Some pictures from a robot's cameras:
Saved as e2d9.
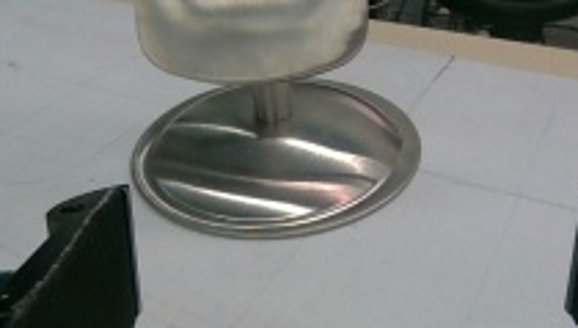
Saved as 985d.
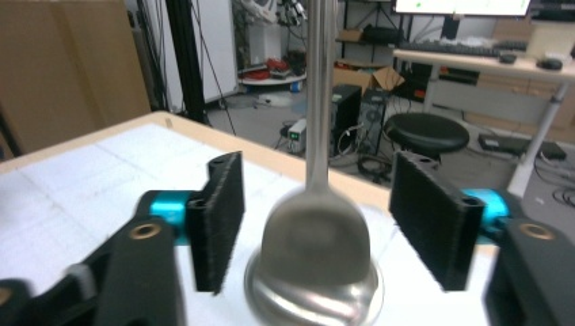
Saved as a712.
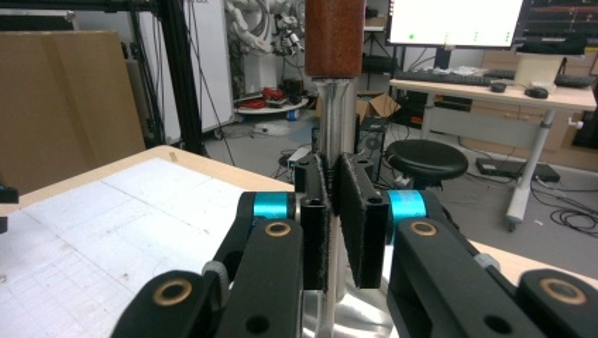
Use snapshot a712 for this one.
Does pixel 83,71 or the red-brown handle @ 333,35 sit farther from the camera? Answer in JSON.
{"value": "pixel 83,71"}
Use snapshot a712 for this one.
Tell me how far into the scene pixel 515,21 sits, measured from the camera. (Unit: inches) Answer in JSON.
{"value_in": 55.1}
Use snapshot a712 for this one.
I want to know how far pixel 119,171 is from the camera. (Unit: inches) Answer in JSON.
{"value_in": 27.6}
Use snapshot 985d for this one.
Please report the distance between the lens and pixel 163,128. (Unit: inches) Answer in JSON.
{"value_in": 26.6}
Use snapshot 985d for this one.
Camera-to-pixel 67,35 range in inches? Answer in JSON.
{"value_in": 63.9}
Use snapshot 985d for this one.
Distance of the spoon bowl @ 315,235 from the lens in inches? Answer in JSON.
{"value_in": 7.9}
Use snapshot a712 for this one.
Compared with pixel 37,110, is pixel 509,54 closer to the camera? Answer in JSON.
{"value": false}
